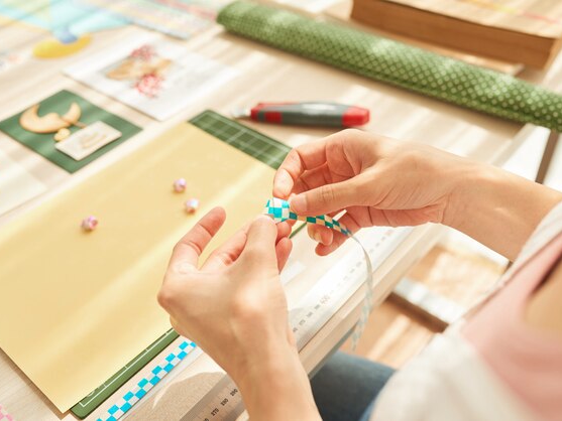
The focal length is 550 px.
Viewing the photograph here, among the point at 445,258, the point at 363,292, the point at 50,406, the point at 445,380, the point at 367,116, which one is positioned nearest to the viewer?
the point at 445,380

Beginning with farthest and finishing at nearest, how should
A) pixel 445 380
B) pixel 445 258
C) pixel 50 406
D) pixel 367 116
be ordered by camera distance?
pixel 445 258 → pixel 367 116 → pixel 50 406 → pixel 445 380

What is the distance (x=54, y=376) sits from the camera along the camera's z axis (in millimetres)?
566

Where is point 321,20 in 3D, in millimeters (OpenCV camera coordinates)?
(85, -399, 1143)

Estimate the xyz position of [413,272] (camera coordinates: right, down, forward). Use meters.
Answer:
(0.42, 0.20, 1.74)

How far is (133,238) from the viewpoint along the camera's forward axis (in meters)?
0.71

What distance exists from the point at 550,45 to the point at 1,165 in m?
0.91

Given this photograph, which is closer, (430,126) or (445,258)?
(430,126)

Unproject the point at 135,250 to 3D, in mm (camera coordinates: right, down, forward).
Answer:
(-183, 50, 690)

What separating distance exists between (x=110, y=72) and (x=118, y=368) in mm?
632

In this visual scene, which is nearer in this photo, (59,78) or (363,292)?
(363,292)

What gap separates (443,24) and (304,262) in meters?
0.58

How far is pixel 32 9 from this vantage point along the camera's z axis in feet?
3.93

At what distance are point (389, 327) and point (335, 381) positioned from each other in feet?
2.60

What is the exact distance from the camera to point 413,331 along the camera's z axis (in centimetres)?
159

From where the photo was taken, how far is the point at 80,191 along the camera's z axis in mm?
777

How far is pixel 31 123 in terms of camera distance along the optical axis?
896mm

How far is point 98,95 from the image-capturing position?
96cm

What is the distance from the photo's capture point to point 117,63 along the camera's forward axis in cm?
104

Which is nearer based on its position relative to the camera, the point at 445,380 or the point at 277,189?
the point at 445,380

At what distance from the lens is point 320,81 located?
98 cm

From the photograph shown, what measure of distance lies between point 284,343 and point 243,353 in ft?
0.12

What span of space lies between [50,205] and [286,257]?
0.35 meters
